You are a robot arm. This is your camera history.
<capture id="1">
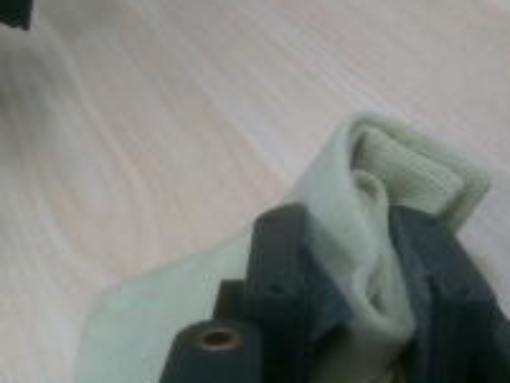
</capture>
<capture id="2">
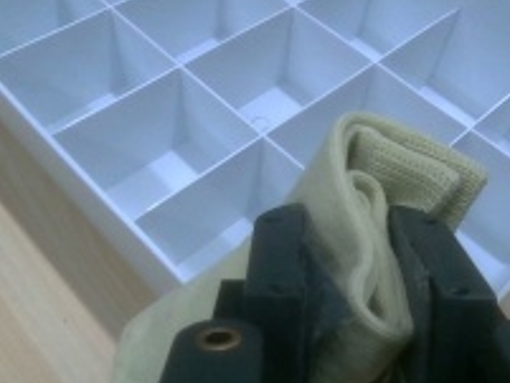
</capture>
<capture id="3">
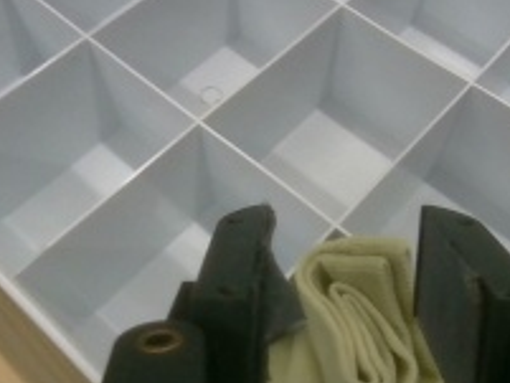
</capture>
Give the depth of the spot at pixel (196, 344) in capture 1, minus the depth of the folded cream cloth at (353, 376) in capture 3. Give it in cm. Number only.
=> -7.6
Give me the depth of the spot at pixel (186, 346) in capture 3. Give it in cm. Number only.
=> 6.6
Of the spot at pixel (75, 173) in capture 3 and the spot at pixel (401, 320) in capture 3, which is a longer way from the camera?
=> spot at pixel (75, 173) in capture 3
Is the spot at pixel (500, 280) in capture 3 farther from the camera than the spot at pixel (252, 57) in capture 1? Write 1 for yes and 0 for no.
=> 0
